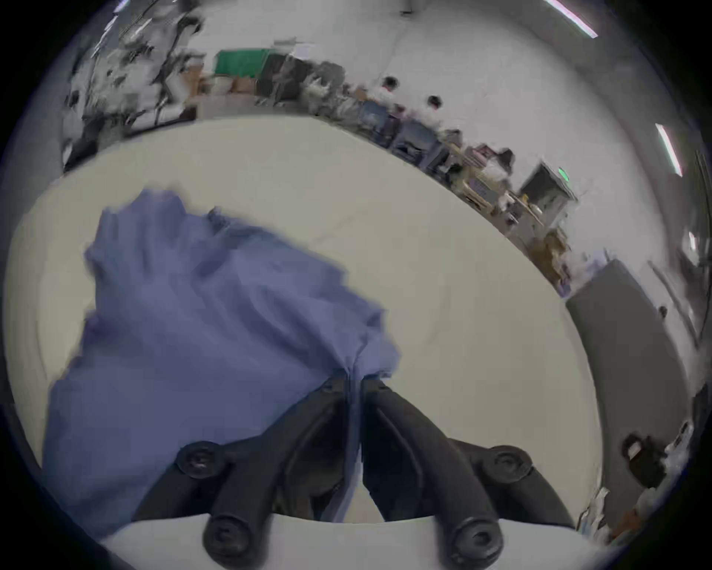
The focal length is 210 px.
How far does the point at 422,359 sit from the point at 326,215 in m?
0.265

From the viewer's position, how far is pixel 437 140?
213.5cm

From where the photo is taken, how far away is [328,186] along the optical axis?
0.415m

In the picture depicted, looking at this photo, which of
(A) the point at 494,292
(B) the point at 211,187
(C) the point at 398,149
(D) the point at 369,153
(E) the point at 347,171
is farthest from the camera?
(C) the point at 398,149

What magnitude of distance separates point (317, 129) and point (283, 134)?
0.296 m

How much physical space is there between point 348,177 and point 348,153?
0.256 metres

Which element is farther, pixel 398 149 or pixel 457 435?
pixel 398 149

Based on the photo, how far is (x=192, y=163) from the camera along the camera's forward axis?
0.291 m

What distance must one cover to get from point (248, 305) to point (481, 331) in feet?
1.151

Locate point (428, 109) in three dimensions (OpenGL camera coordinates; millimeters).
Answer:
(909, 2227, -1949)

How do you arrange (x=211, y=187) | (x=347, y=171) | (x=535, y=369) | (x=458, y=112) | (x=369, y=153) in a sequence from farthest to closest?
(x=458, y=112) → (x=369, y=153) → (x=347, y=171) → (x=535, y=369) → (x=211, y=187)

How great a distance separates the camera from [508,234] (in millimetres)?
2469

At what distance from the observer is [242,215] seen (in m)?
0.262

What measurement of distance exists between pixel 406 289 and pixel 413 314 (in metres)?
0.043

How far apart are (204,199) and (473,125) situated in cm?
596.2

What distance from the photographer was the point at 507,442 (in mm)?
195

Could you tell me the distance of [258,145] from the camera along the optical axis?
0.436 metres

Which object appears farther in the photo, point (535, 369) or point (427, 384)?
point (535, 369)

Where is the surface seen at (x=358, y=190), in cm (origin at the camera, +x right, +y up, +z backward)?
(0.4, 22.0, -45.6)

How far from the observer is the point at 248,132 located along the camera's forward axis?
1.598ft

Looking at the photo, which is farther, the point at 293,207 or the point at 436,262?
the point at 436,262

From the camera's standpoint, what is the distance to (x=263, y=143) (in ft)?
1.496

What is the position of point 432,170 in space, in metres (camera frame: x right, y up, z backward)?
(1.572, 2.379, -3.765)
